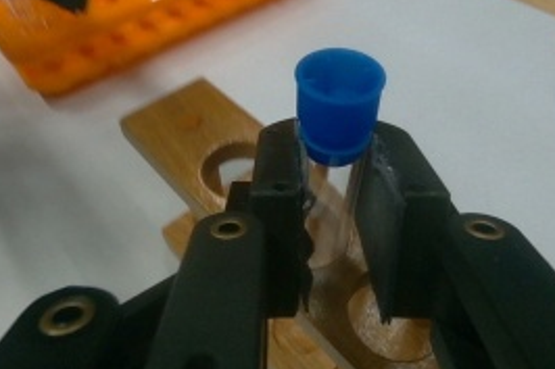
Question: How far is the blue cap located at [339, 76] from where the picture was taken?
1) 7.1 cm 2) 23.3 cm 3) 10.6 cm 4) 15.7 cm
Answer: 1) 7.1 cm

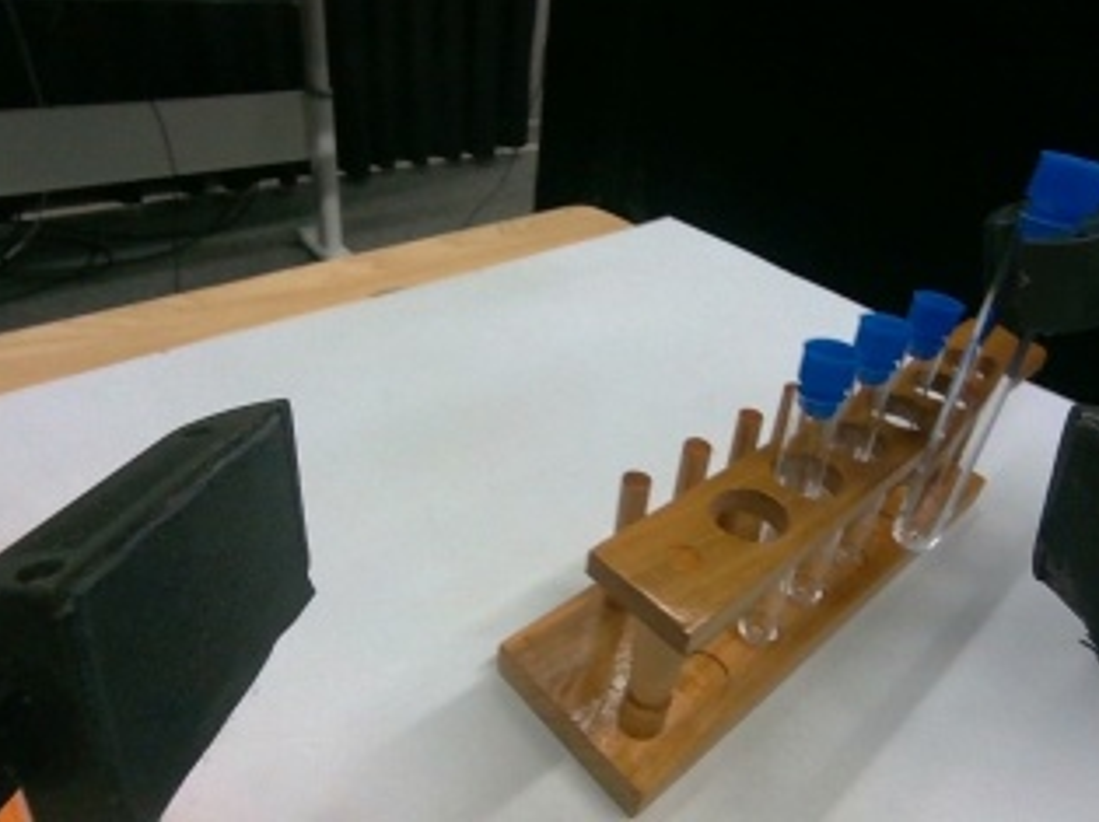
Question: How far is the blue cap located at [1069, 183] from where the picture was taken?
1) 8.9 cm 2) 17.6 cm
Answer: 2) 17.6 cm

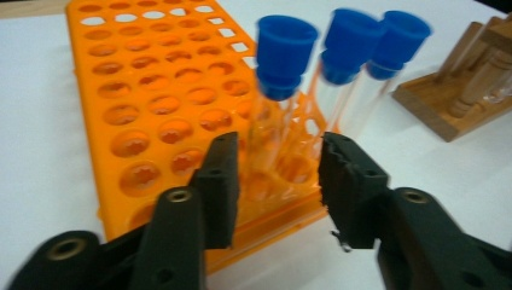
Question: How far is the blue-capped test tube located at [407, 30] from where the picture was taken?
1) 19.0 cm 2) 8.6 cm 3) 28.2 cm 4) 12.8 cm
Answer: 2) 8.6 cm

